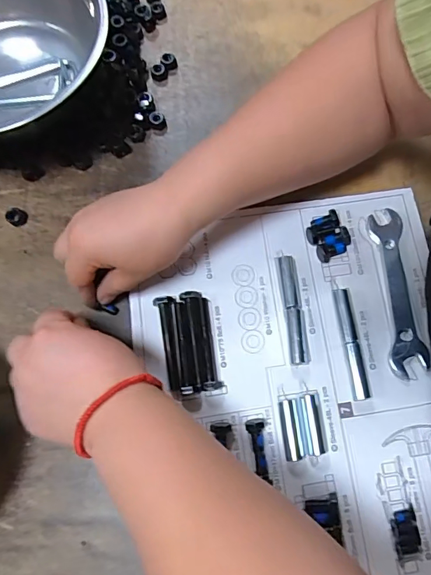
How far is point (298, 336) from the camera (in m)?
0.379
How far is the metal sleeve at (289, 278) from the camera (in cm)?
39.6
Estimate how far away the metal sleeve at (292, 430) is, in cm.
36.3
